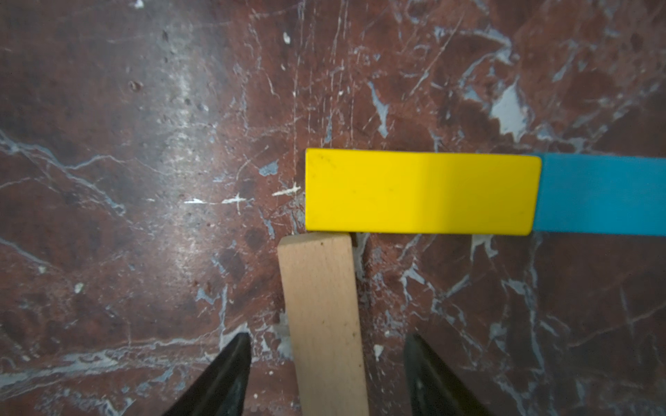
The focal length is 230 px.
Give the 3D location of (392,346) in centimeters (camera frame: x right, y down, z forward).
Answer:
(3.4, 6.5, 11.7)

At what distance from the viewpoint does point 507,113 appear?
4.01 inches

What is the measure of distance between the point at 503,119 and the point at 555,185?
3.2cm

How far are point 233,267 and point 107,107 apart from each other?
0.268 ft

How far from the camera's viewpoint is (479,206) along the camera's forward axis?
0.303 feet

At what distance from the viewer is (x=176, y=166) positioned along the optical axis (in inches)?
4.01

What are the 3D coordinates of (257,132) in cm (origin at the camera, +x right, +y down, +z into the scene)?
(-2.9, -3.0, 10.1)

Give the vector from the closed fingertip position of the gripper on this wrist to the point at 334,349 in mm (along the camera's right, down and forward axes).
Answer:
(3, 6, 5)

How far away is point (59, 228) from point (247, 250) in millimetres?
84

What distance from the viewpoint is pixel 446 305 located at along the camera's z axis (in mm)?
115

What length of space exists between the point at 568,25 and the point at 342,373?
167 mm

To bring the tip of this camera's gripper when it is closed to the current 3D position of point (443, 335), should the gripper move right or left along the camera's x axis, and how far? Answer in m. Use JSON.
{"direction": "right", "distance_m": 0.058}

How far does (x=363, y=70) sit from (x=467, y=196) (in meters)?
0.064

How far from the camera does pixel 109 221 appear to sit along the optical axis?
10.5cm

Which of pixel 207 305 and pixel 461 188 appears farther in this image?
pixel 207 305

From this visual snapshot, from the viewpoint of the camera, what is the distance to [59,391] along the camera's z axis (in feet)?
0.381

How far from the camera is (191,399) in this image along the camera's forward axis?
0.063 metres

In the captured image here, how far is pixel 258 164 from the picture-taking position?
0.336 ft

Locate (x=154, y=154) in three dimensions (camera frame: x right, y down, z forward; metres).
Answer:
(-0.074, -0.022, 0.101)

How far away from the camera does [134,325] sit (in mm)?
112

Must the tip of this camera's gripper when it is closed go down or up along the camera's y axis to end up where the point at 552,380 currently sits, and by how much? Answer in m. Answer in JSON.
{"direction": "down", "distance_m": 0.033}

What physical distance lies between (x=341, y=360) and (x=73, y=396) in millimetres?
136

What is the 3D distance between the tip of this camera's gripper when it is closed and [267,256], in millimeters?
43
